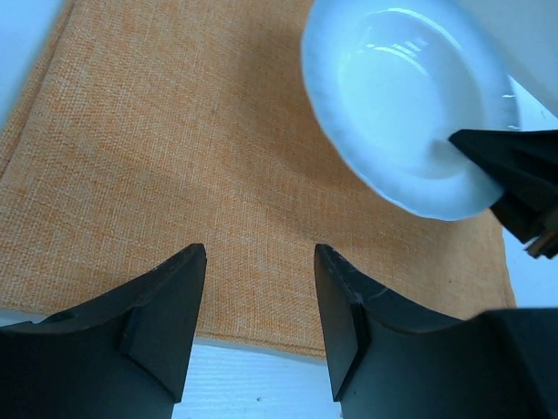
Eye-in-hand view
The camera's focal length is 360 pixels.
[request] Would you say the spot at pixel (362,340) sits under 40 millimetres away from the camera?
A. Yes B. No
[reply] B.
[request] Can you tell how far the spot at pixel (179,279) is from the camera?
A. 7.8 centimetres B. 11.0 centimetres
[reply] B.
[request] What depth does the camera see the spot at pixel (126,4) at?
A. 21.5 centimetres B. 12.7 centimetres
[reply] A.
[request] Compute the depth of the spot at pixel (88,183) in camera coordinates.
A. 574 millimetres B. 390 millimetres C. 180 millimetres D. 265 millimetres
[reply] C.
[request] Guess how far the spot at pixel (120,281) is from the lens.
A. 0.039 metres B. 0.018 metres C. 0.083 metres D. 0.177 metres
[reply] D.
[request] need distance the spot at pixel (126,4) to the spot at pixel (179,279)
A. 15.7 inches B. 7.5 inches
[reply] B.
